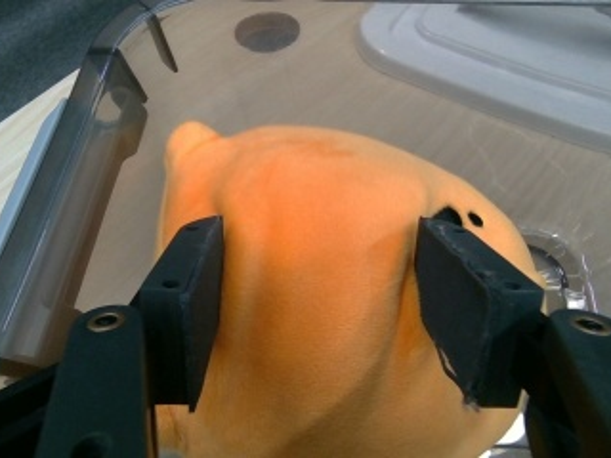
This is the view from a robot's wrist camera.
Depth of the spot at <556, 159> from the viewer, in millimetres? Use a full sentence. As far as I can tell, the spot at <556, 159> is 260 millimeters from the camera.
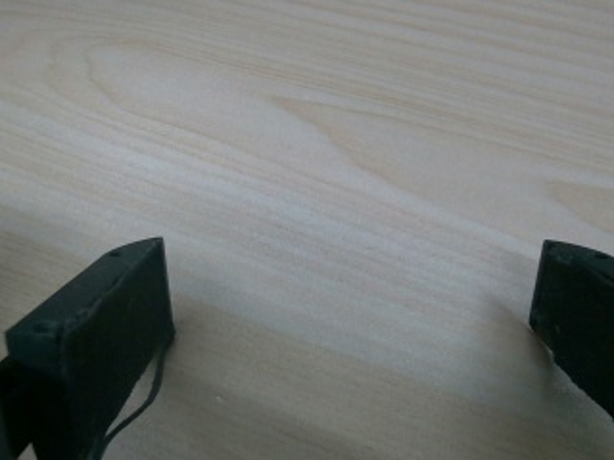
Depth of the spot at <574, 403> from the viewer, in millimetres? Use a full sentence. As far as I can tell, the spot at <574, 403> is 93 millimeters from the camera.
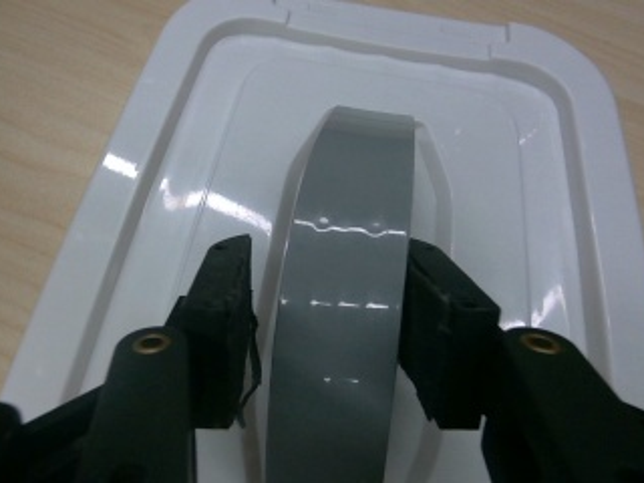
Depth of the spot at <544, 314> from the viewer, in millimetres? Use a full sentence. As far as I can tell, the spot at <544, 314> is 141 millimeters from the camera.
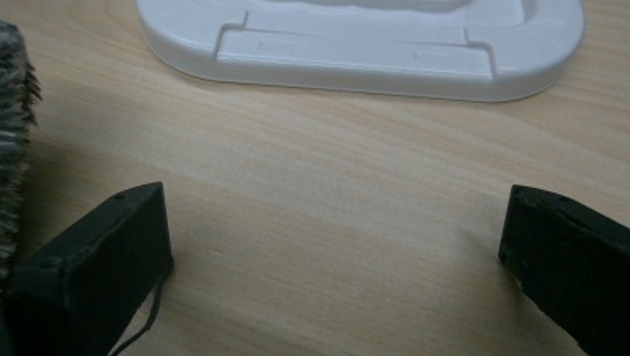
Depth of the spot at <268, 260> from the viewer, in millimetres? Use a full sentence. As far as I can tell, the spot at <268, 260> is 99 millimeters from the camera.
